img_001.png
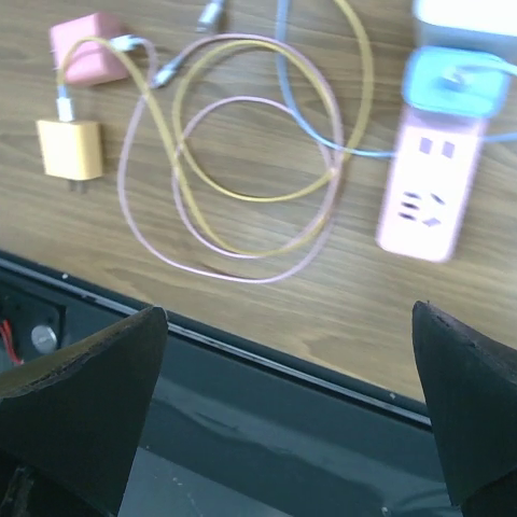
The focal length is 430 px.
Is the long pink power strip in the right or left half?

right

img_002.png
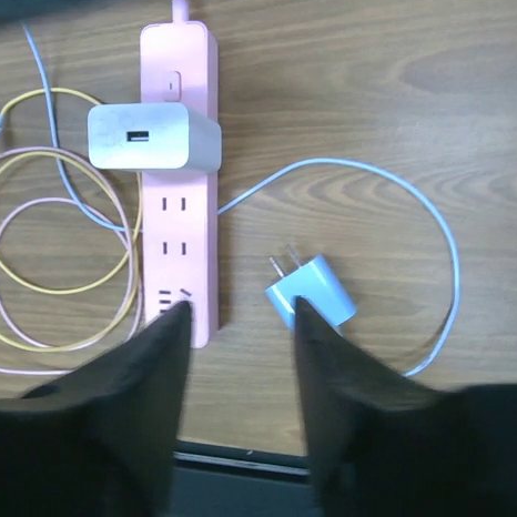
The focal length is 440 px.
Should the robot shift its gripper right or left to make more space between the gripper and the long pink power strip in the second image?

right

